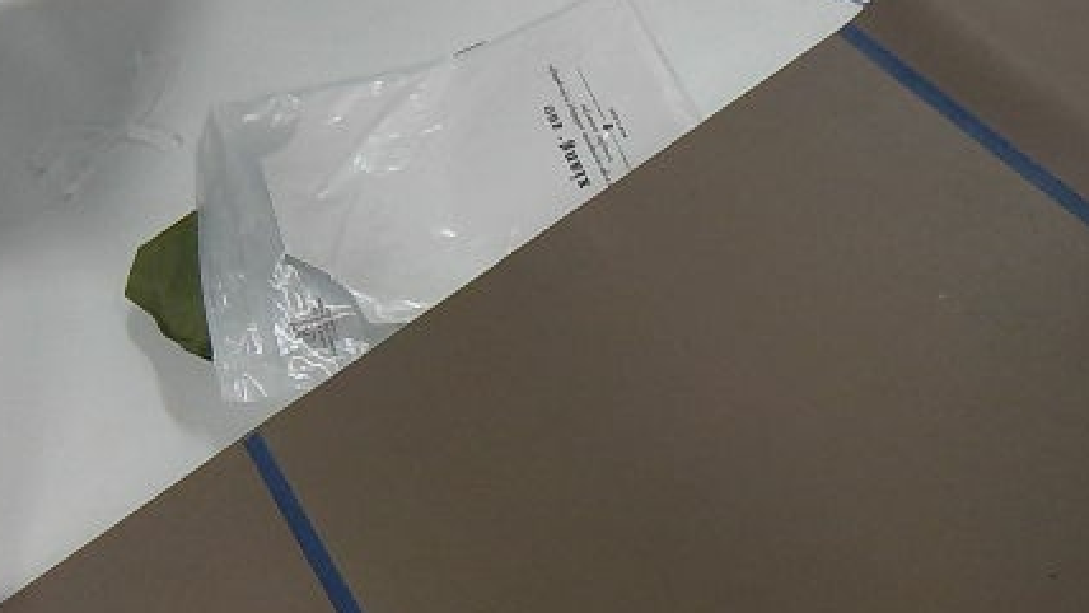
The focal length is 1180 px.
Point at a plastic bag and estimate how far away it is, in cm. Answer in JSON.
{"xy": [357, 202], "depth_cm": 81.9}
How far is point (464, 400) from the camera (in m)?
0.610
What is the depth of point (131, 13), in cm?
100.2
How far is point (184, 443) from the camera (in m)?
0.768
